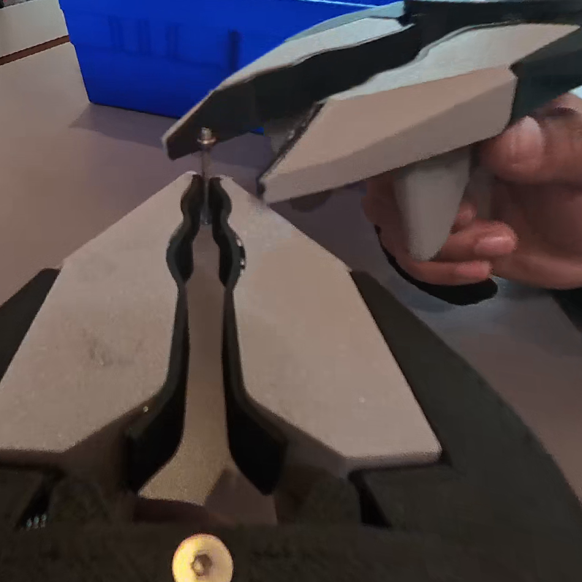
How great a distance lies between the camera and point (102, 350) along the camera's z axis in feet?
0.251

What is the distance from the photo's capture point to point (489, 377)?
23.4 centimetres

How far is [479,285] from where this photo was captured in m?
0.230

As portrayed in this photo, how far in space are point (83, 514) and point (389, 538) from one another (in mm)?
34

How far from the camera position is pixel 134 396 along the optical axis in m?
0.071

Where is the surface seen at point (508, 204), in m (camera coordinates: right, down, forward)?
(0.083, -0.037, 0.211)

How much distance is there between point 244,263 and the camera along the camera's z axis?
0.098m

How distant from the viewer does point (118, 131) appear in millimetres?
349

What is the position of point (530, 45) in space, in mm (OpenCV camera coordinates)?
(58, -63, 129)

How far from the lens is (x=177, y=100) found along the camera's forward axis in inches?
14.03

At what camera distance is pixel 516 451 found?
0.244 ft

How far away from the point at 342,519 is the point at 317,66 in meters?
0.128

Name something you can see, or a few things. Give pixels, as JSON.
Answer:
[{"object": "small screw", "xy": [203, 166]}]
